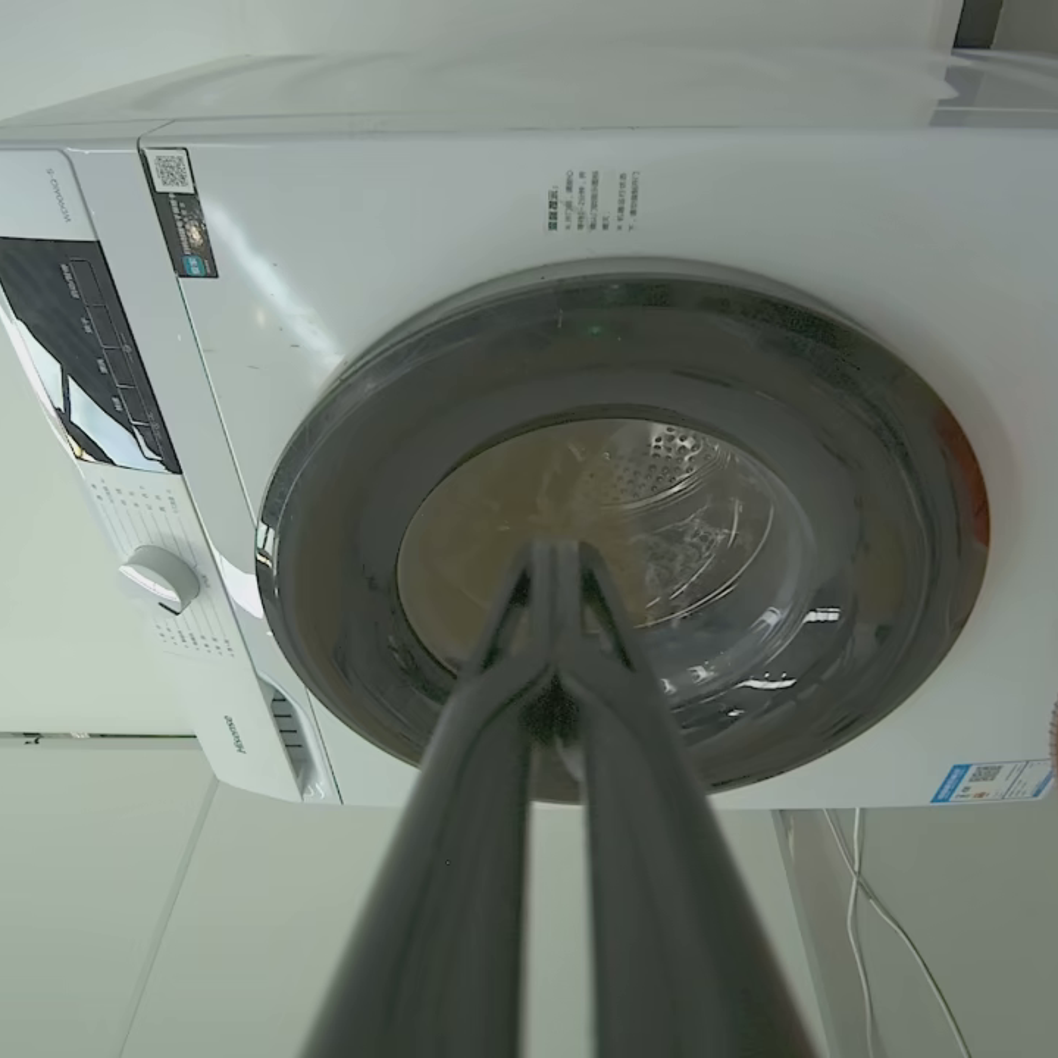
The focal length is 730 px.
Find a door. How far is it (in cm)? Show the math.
Position in the image: (875, 485)
Edge pixels: (266, 491), (985, 553)
Apparent size = √((985 − 266)² + (553 − 491)²) = 722 px
Real size ≈ 45.1 cm
Distance from the camera = focal length × real size ÷ apparent size = 730 × 45.1 ÷ 722 = 45.6 cm
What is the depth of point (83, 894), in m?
1.232
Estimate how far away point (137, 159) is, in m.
0.359
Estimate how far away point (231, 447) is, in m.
0.464
